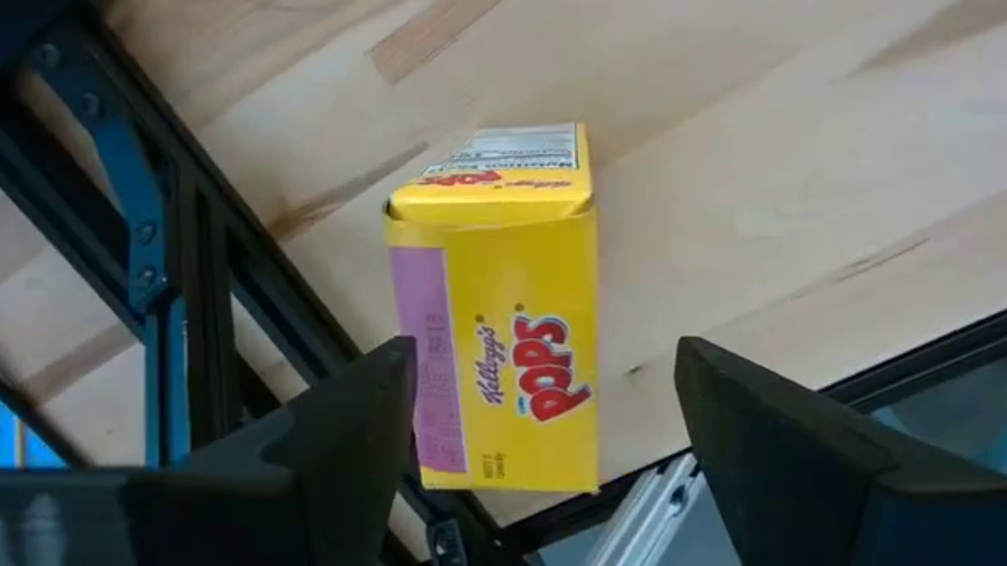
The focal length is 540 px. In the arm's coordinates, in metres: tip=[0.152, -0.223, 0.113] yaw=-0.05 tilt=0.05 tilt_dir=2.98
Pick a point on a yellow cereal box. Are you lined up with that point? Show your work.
Yellow cereal box: at (491, 225)
Spot straight below the gripper: (554, 364)
Offset right in the image: about -0.011 m
Offset up in the image: about 0.029 m
Image right, in the arm's axes = (cos(yaw), sin(yaw)) = (cos(-0.05), sin(-0.05)) = (0.999, -0.050)
Image up, in the arm's axes = (-sin(yaw), cos(yaw)) = (0.050, 0.999)
Move = offset right * image right + offset up * image up = -0.011 * (0.999, -0.050) + 0.029 * (0.050, 0.999) = (-0.010, 0.030) m
New position = tip + move = (0.152, -0.223) + (-0.010, 0.030) = (0.142, -0.193) m
Distance to move = sqrt((-0.010)^2 + 0.030^2) = 0.032 m
Lined up (within 0.02 m)? 0.032 >= 0.02, so no
